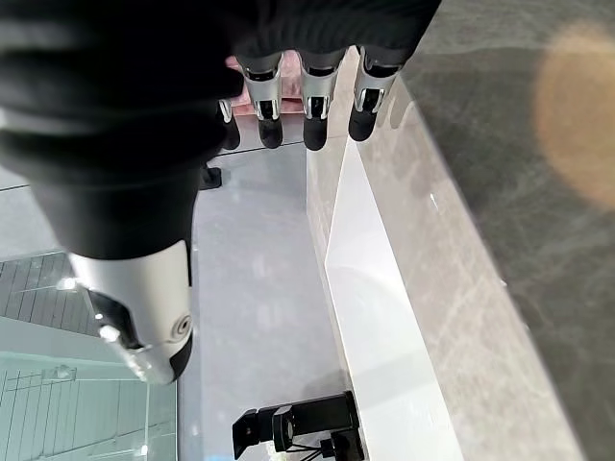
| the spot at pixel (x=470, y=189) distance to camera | 10.0 cm. |
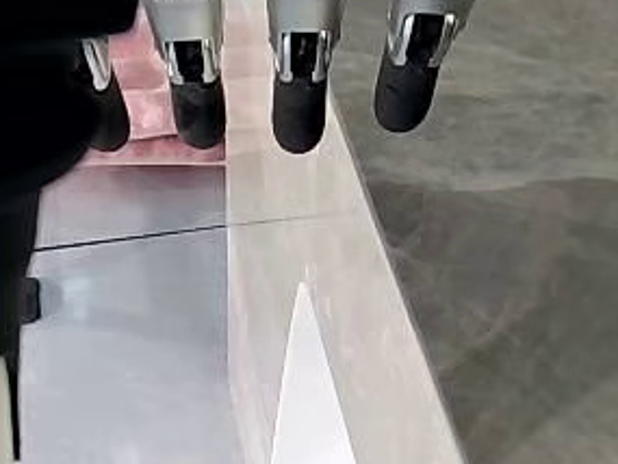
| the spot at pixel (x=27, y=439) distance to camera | 66.2 cm. |
